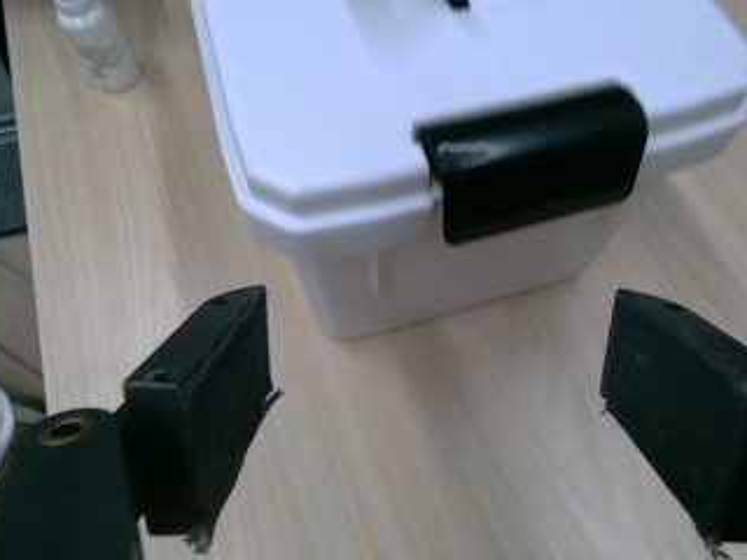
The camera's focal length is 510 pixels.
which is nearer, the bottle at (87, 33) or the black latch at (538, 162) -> black latch
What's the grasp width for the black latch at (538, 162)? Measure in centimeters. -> 3.3
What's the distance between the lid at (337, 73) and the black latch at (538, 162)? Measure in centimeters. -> 6.7
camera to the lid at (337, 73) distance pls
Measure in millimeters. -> 155
